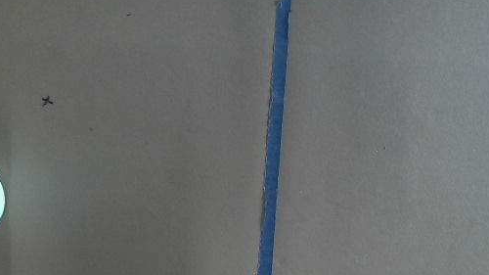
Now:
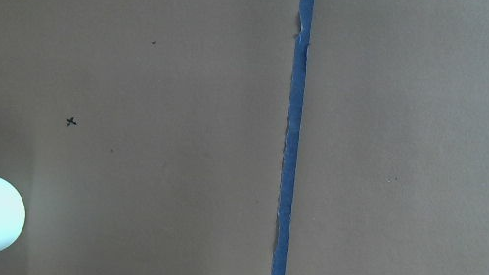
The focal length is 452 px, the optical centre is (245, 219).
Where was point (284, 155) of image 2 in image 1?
[268, 127]
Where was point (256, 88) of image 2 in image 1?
[237, 59]
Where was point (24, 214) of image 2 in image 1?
[4, 198]
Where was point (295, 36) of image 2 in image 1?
[276, 3]
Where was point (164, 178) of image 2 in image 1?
[146, 156]
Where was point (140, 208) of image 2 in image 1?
[122, 188]
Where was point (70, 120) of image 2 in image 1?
[46, 99]
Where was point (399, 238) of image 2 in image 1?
[388, 209]
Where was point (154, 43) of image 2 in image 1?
[129, 15]
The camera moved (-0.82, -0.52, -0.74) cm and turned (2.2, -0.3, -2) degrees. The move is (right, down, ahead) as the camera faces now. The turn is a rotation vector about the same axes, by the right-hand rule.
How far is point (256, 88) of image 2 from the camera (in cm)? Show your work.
Match in image 1: (237, 59)
Lens distortion: small
Without the rotation = (237, 59) rotated by (-2.2, 0.3, 2) degrees = (245, 78)
Parallax in x = 245 - 256 = -11 px
Pixels from centre = 245 - 245 = 0 px
Depth = (focal length * move right - pixels from centre * move ahead) / parallax = (452 * (-0.82) - 0 * (-0.74)) / (-11) = (-370.64 - 0) / (-11) = -370.64 / (-11) = 33.7 cm
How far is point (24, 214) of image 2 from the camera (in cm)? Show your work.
Match in image 1: (4, 198)
Lens distortion: small
Without the rotation = (4, 198) rotated by (-2.2, 0.3, 2) degrees = (8, 207)
Parallax in x = 8 - 24 = -16 px
Pixels from centre = 8 - 245 = -237 px
Depth = (focal length * move right - pixels from centre * move ahead) / parallax = (452 * (-0.82) - (-237) * (-0.74)) / (-16) = (-370.64 - 175.38) / (-16) = -546.02 / (-16) = 34.1 cm
